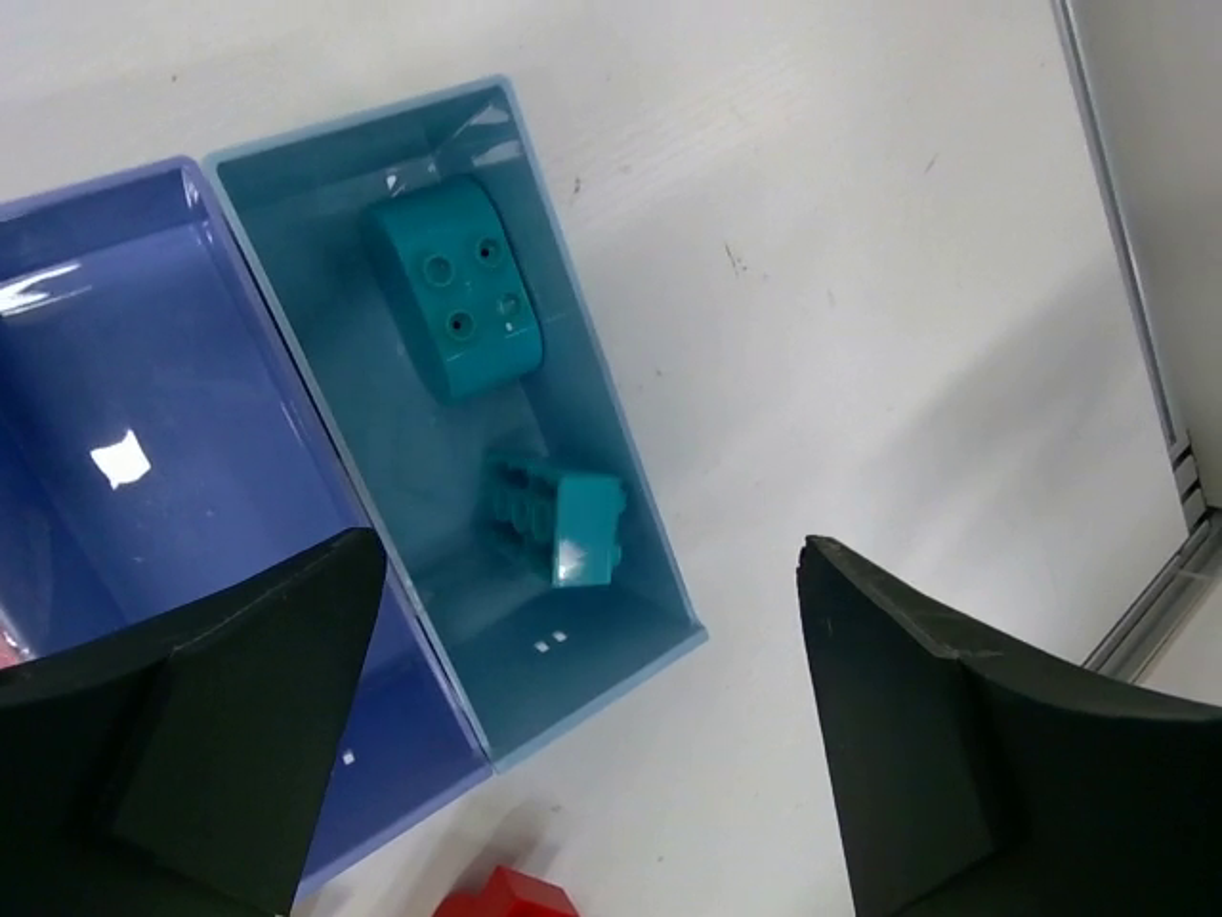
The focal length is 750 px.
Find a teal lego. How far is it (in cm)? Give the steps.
Pixel: (440, 249)
Edges: (417, 192), (490, 389)
Span in the image = sqrt((490 - 417)^2 + (389 - 192)^2) = 210 px
Actual span: about 6.0 cm
Depth = focal length * actual span / span in the image = 750 * 6.0 / 210 = 21.4 cm
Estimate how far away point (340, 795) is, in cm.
20.9
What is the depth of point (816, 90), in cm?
31.1
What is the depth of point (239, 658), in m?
0.10
